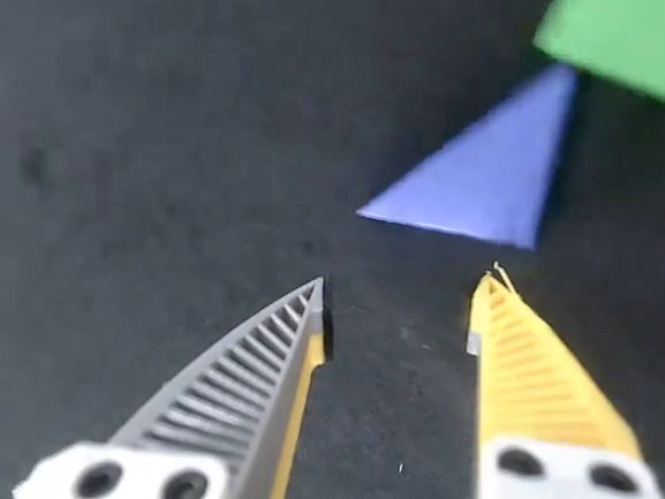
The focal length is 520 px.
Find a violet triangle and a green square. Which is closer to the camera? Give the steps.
Violet triangle: at (484, 176), depth ≈ 14.6 cm
Green square: at (640, 15), depth ≈ 12.0 cm
Depths: 12.0 < 14.6
Closer to the camera: green square
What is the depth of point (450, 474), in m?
0.168
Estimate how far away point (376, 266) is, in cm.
16.3
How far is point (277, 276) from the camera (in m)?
0.177
